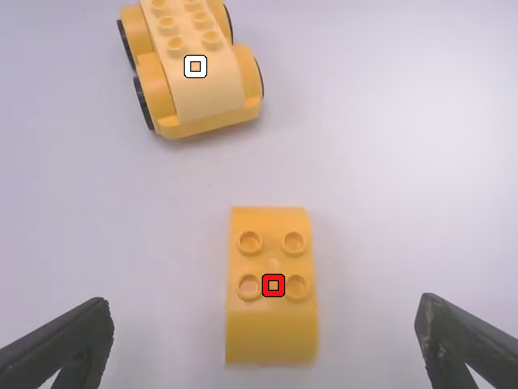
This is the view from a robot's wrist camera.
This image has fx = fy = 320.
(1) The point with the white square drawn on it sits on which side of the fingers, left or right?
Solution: Left.
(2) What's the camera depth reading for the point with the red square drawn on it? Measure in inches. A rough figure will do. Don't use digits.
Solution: Four inches.
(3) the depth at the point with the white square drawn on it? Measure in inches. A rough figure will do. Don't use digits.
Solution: Five inches.
